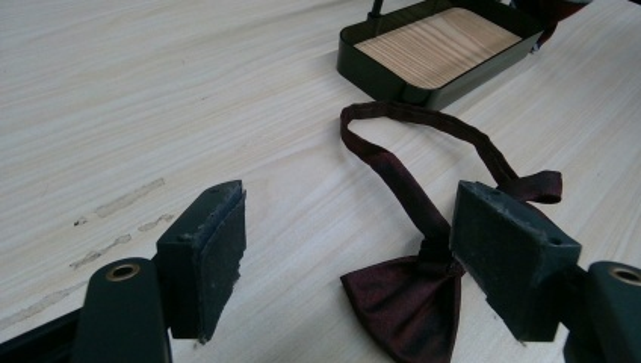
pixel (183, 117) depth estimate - 23.1 cm.
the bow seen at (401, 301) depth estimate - 15.5 cm.
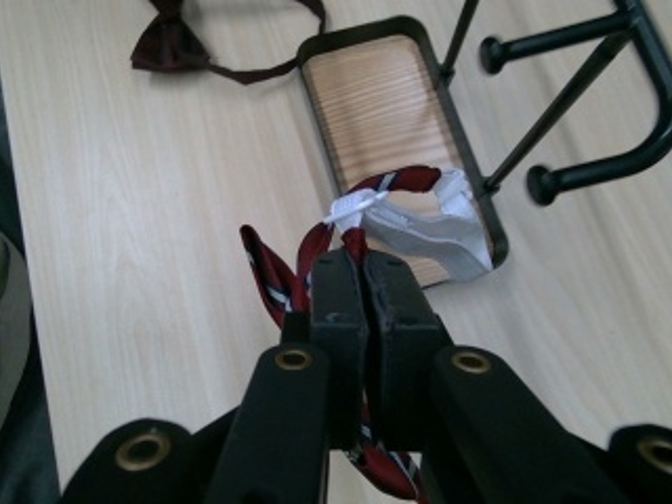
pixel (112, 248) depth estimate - 32.4 cm.
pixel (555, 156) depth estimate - 35.5 cm.
